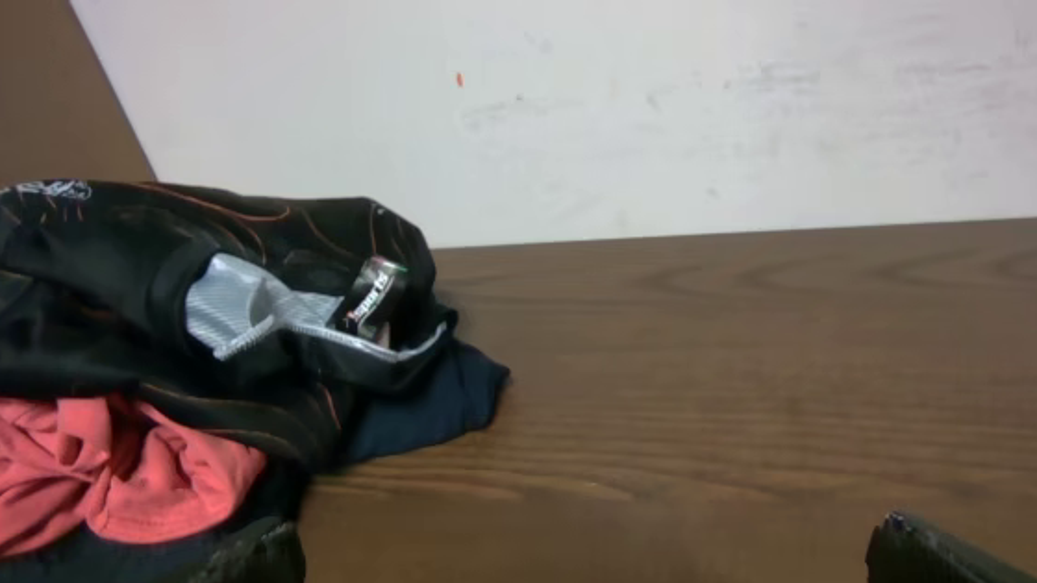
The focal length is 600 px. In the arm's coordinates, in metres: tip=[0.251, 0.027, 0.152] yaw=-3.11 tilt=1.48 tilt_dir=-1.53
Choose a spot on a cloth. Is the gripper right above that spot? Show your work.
Cloth: at (99, 463)
Going straight down, the gripper lands: below the picture
Gap right in the picture ≈ -0.238 m
Gap up in the picture ≈ 0.144 m
Picture right, in the arm's axes = (cos(yaw), sin(yaw)) = (cos(-3.11), sin(-3.11)) = (-1.000, -0.032)
Picture up, in the arm's axes = (-sin(yaw), cos(yaw)) = (0.032, -1.000)
Move = gap right × picture right + gap up × picture up = -0.238 × (-1.000, -0.032) + 0.144 × (0.032, -1.000) = (0.243, -0.136) m
New position = tip + move = (0.251, 0.027) + (0.243, -0.136) = (0.494, -0.109) m
Distance to move = √(0.243² + (-0.136)²) = 0.278 m
Lined up (within 0.02 m)? 0.278 ≥ 0.02, so no
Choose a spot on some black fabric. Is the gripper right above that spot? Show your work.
Black fabric: at (104, 247)
Going straight down, the gripper lands: below the picture
Gap right in the picture ≈ -0.239 m
Gap up in the picture ≈ 0.208 m
Picture right, in the arm's axes = (cos(yaw), sin(yaw)) = (cos(-3.11), sin(-3.11)) = (-1.000, -0.032)
Picture up, in the arm's axes = (-sin(yaw), cos(yaw)) = (0.032, -1.000)
Move = gap right × picture right + gap up × picture up = -0.239 × (-1.000, -0.032) + 0.208 × (0.032, -1.000) = (0.246, -0.200) m
New position = tip + move = (0.251, 0.027) + (0.246, -0.200) = (0.497, -0.173) m
Distance to move = √(0.246² + (-0.200)²) = 0.317 m
Lined up (within 0.02 m)? 0.317 ≥ 0.02, so no
